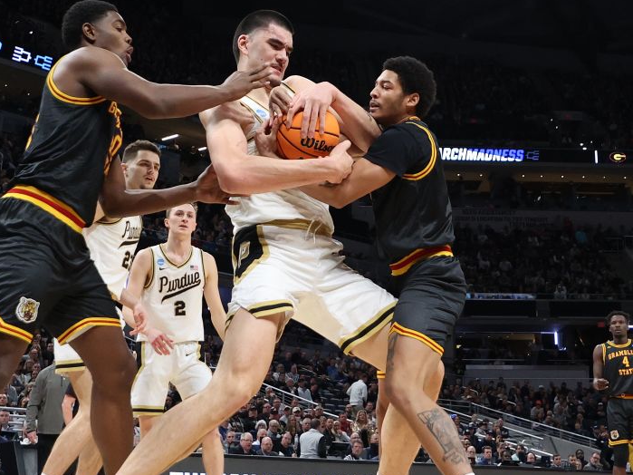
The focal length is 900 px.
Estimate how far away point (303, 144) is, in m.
4.070
